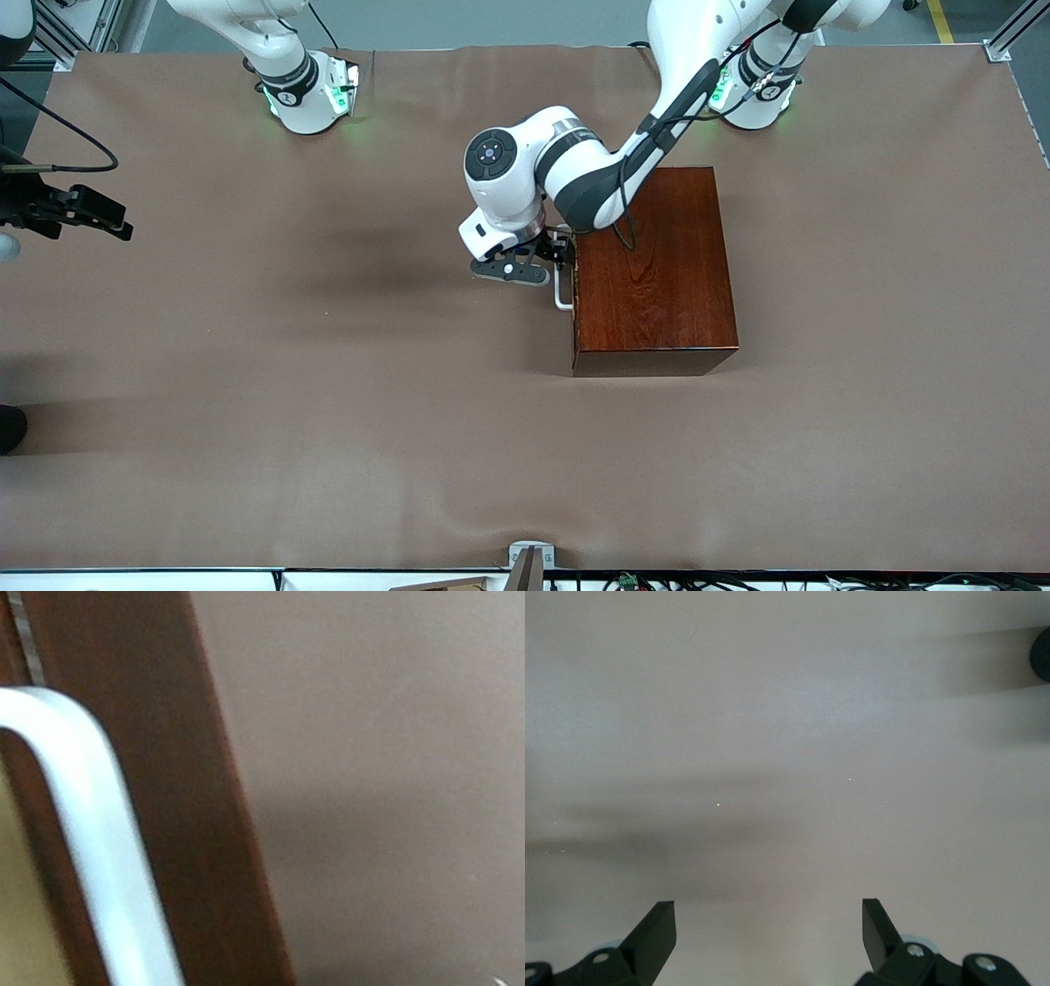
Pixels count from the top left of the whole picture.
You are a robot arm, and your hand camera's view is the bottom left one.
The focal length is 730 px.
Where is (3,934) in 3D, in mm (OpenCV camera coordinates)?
(-53, 30, 161)

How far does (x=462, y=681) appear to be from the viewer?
10.51 inches

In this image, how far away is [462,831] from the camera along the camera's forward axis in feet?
0.907

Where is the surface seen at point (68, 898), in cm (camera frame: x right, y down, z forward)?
(-4.5, 2.6, 18.3)

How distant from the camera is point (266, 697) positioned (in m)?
0.294

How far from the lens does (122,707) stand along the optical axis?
0.229 m

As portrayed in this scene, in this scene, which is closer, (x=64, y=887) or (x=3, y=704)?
(x=3, y=704)

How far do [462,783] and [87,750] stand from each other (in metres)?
0.169

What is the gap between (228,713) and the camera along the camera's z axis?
0.987 ft

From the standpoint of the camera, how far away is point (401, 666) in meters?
0.274

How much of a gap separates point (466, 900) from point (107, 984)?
0.151 meters

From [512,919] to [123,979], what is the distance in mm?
180

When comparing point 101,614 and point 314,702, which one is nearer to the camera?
point 101,614

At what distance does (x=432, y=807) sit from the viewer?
27.9cm

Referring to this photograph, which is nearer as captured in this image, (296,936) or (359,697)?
(359,697)

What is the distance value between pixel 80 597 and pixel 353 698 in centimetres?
10.7

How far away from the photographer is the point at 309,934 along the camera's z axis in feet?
1.004
